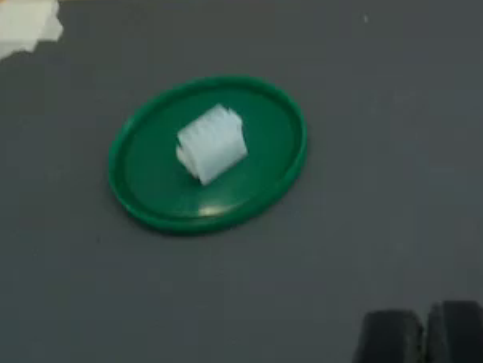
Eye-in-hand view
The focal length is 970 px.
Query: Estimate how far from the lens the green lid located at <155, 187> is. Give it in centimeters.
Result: 42.0 cm
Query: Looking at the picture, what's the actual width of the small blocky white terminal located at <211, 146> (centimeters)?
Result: 3.0 cm
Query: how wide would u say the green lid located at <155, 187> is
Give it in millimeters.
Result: 86 mm
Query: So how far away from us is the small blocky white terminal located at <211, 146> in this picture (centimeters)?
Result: 40.9 cm
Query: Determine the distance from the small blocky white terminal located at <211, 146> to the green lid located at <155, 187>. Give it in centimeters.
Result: 3.3 cm
